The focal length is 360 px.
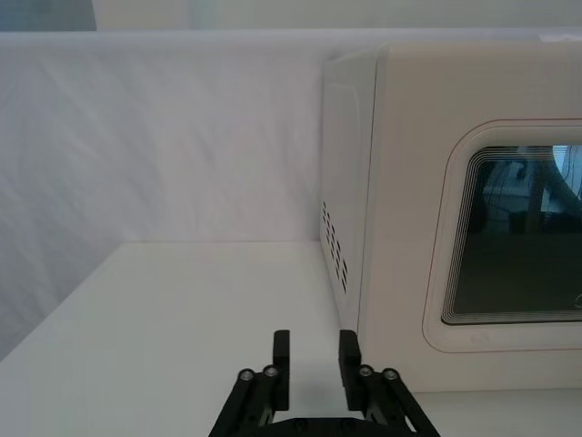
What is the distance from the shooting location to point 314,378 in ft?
1.061

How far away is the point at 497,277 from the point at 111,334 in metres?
0.356

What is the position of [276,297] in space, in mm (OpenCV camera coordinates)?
(-20, 94, 433)

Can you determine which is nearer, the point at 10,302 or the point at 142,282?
the point at 142,282

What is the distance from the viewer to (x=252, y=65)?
0.458 meters

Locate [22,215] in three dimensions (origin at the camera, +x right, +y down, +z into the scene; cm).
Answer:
(-40.4, -0.5, 53.1)

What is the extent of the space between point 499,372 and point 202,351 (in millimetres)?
257

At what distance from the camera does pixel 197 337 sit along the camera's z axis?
368mm

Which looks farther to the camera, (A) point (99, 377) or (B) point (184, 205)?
(B) point (184, 205)

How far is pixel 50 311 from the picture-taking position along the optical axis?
1.970 feet

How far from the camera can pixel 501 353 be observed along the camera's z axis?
10.13 inches

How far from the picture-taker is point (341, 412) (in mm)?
290

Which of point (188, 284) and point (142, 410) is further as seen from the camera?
point (188, 284)

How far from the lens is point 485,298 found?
243 millimetres

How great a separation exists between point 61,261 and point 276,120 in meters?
0.405

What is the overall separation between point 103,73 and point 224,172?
197mm

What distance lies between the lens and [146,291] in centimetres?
43.4

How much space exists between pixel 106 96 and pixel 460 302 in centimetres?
47.6

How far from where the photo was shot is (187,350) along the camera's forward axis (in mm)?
351

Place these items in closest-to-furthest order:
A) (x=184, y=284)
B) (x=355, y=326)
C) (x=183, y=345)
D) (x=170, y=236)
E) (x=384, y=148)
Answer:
(x=384, y=148), (x=355, y=326), (x=183, y=345), (x=184, y=284), (x=170, y=236)

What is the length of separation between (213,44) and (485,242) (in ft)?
1.278

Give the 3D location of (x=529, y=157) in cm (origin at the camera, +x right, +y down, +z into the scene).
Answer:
(13.4, -3.5, 20.3)

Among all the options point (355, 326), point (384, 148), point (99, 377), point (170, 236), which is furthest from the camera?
point (170, 236)
